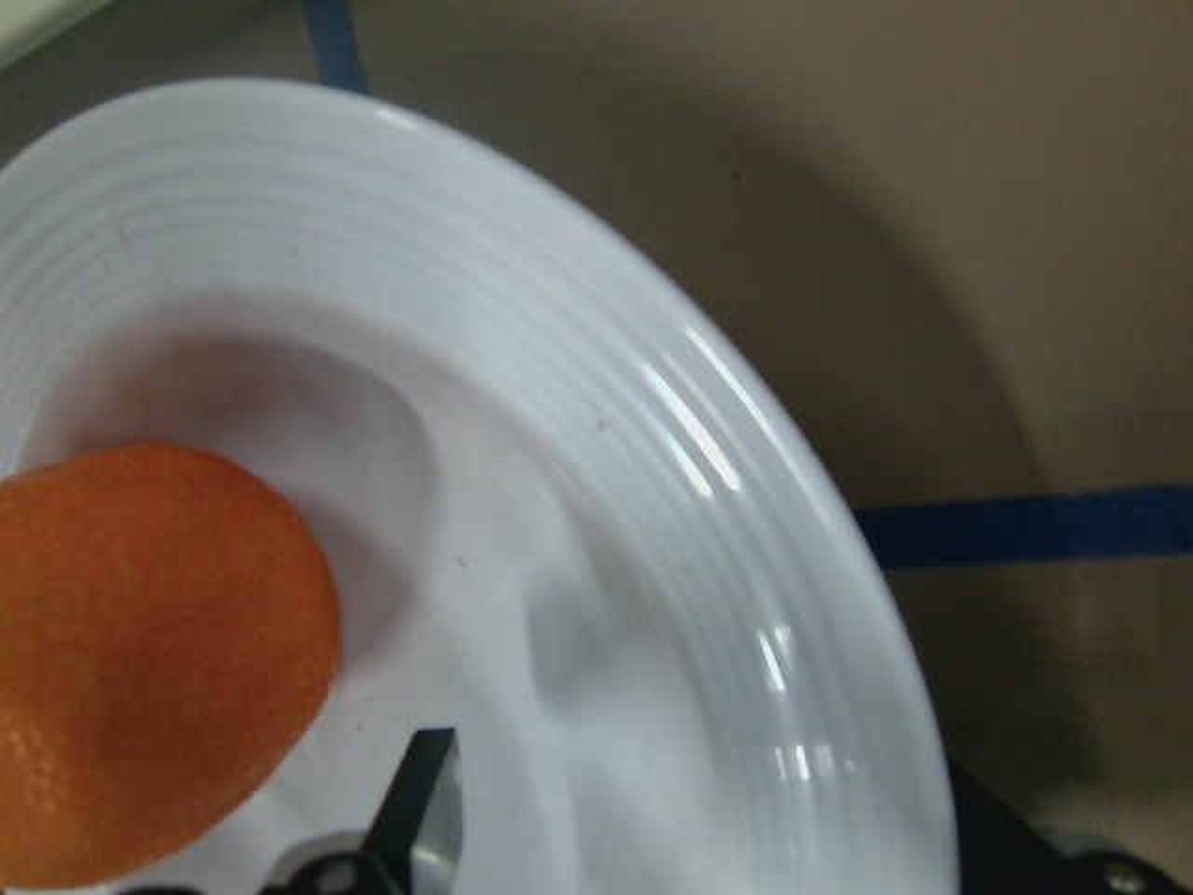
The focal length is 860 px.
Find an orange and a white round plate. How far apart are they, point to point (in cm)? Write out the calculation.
Orange: at (172, 614), depth ~ 13.9 cm
White round plate: at (603, 564), depth ~ 14.2 cm
Difference across the image ~ 7.0 cm
Depth difference = 14.2 - 13.9 = 0.3 cm
Straight-line distance = sqrt(difference across the image**2 + depth difference**2) = sqrt(7.0**2 + 0.3**2) = 7.0 cm
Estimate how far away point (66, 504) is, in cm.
14.2
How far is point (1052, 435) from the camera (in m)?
0.120
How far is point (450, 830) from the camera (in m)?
0.122
